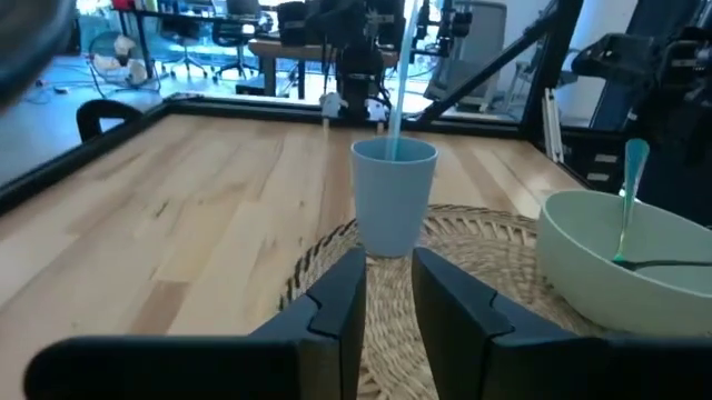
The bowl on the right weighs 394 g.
**Question:** How far must I push the gripper forward so the fingertips line up with the cup at [392, 193]?
**Answer:** Roughly 211 mm.

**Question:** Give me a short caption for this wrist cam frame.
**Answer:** Gripper facing tableware on a wooden table

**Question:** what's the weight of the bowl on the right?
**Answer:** 394 g

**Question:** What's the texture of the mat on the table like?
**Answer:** It has a woven, wicker-like texture.

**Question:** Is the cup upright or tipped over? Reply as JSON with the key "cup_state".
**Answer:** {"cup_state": "upright"}

**Question:** How far is the cup at [392, 193] displaced sideways from the gripper fingers?
**Answer:** 19 mm to the right.

